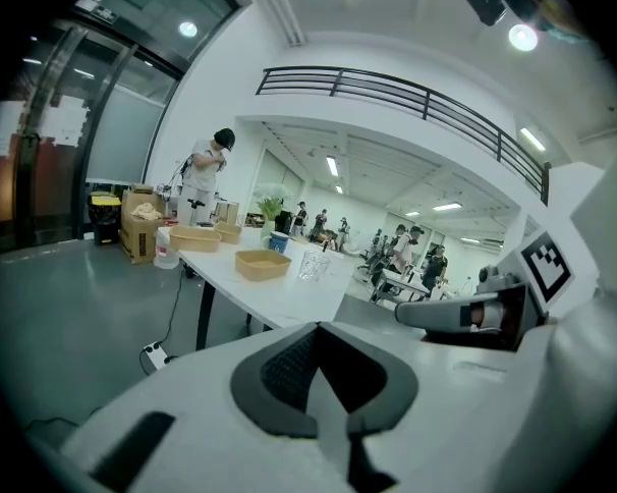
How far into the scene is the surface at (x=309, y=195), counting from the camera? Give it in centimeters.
about 504.9 centimeters

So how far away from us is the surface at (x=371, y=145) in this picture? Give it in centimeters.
about 257.7 centimeters

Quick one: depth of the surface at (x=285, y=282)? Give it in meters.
about 0.443 meters

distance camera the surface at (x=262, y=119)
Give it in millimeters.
about 2441 millimeters

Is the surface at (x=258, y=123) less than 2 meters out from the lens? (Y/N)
N

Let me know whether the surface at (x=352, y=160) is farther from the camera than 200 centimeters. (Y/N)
Y

